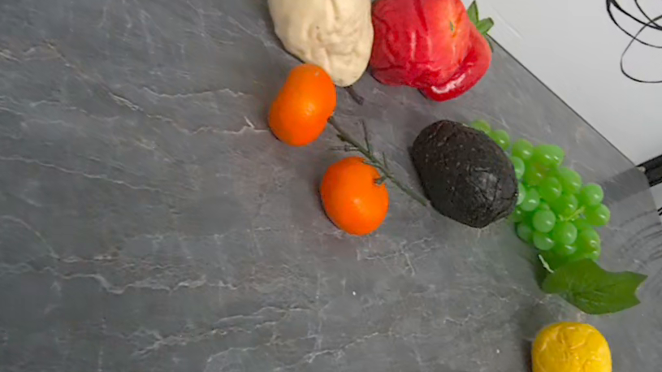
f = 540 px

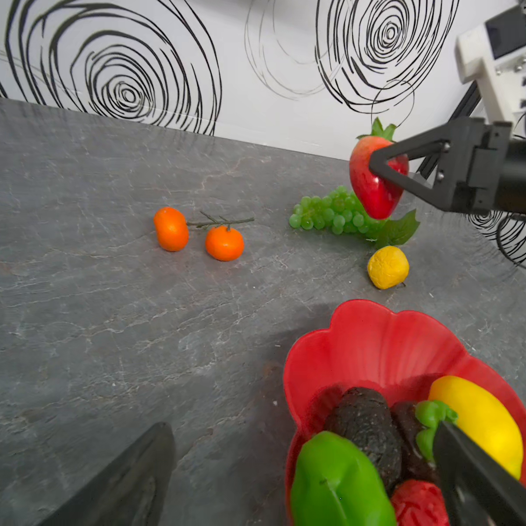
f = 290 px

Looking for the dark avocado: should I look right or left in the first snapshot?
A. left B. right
B
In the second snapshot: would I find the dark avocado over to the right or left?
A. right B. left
A
